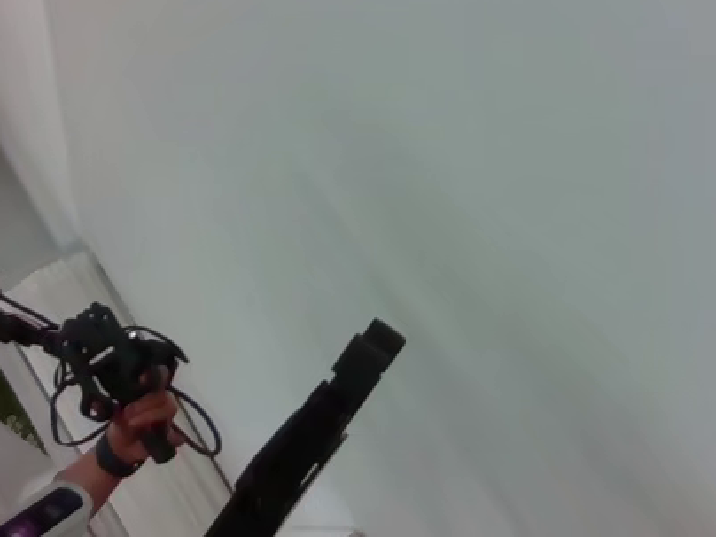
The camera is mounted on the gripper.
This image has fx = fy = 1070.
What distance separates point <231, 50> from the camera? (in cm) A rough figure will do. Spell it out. one hundred eighteen centimetres
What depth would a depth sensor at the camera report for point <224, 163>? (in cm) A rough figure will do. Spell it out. one hundred thirty-nine centimetres
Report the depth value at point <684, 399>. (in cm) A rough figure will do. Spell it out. seventy-five centimetres
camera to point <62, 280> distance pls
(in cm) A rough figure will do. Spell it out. three hundred twenty-two centimetres
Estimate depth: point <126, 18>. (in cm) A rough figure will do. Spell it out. one hundred forty-seven centimetres
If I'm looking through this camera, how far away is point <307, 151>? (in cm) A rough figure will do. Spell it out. one hundred twelve centimetres
